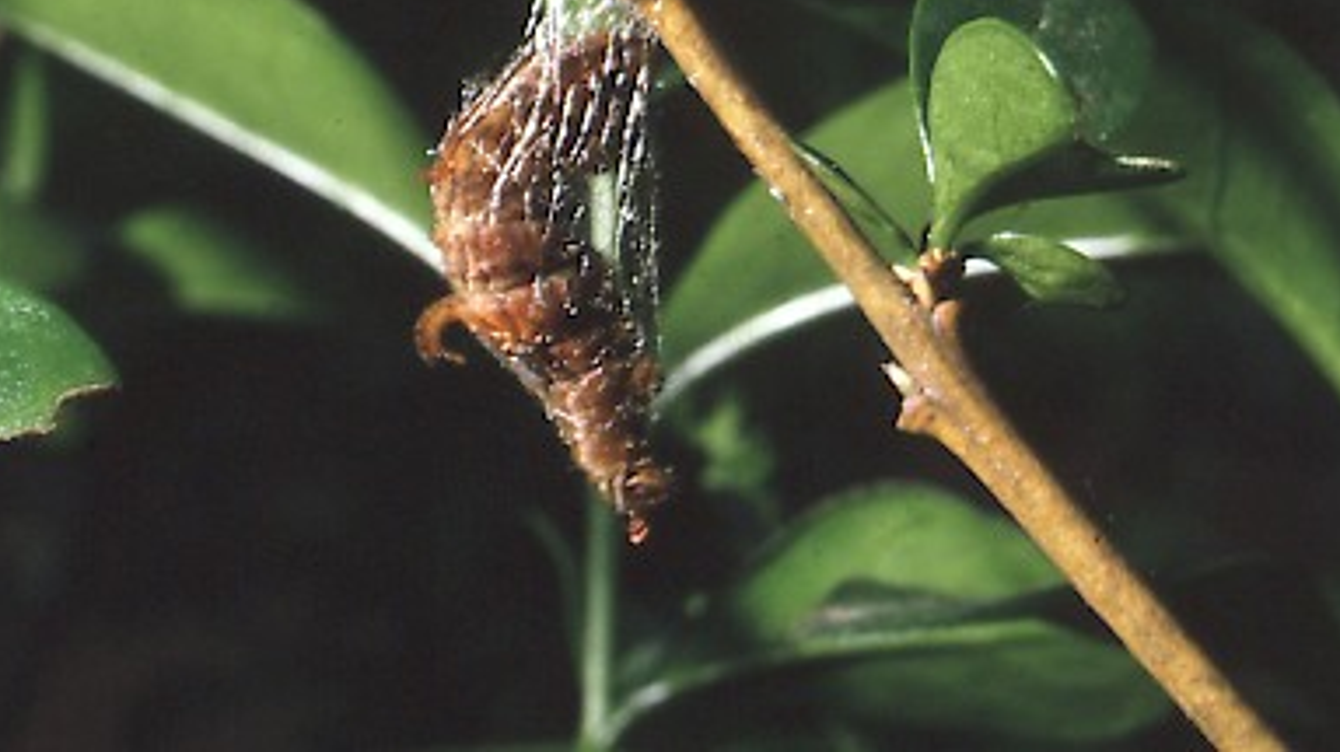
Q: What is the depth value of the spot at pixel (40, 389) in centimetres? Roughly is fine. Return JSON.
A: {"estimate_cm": 10}
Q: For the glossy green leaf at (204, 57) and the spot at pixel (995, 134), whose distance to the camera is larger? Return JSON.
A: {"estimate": "glossy green leaf at (204, 57)"}
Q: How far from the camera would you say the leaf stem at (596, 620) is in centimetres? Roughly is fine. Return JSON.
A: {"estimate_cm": 14}
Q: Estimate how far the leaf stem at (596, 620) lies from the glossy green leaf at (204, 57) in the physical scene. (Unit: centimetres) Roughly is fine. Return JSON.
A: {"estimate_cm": 3}
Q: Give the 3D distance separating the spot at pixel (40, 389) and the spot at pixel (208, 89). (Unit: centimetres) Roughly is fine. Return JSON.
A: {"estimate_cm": 4}
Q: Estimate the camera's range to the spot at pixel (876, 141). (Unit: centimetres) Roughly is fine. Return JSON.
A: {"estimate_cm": 13}
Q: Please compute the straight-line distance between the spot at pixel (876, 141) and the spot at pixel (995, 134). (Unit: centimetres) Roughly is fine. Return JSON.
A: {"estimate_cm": 3}
